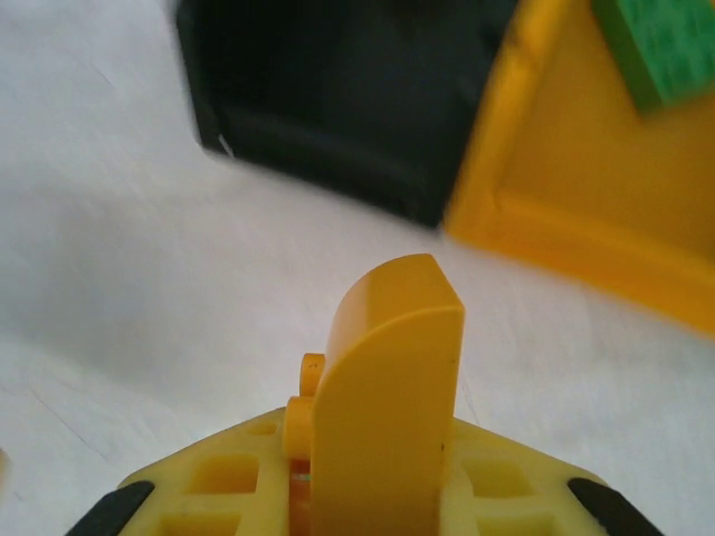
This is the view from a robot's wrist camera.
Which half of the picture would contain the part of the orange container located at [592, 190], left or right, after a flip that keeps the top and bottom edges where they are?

Left

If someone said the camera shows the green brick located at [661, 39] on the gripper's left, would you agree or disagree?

Disagree

